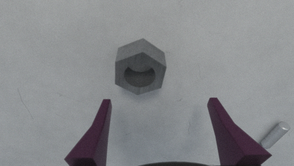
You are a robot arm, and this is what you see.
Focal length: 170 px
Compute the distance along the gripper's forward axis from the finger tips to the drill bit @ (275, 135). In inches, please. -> 0.5 in.
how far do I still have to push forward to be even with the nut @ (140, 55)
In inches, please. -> 0.3 in.
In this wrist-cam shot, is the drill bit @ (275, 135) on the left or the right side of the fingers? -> Right.
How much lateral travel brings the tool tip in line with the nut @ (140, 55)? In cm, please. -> Left 1.3 cm.
